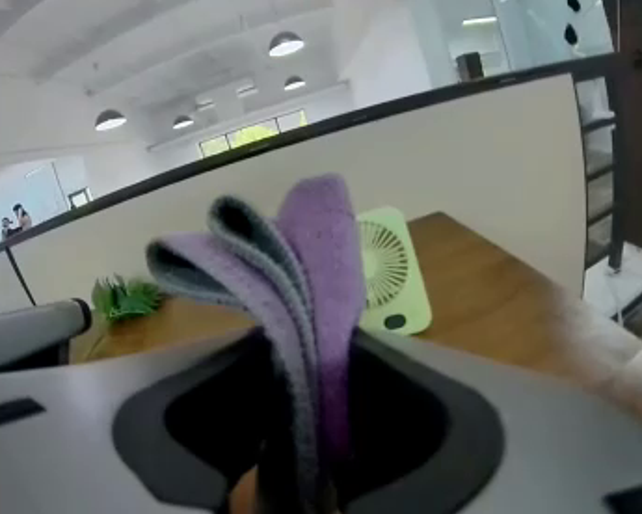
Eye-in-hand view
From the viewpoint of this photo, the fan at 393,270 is 1 foot away.
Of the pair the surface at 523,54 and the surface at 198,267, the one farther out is the surface at 523,54.
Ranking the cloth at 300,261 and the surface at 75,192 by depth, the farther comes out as the surface at 75,192.
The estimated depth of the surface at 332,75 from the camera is 16 feet.
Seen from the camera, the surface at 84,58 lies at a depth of 9 feet.
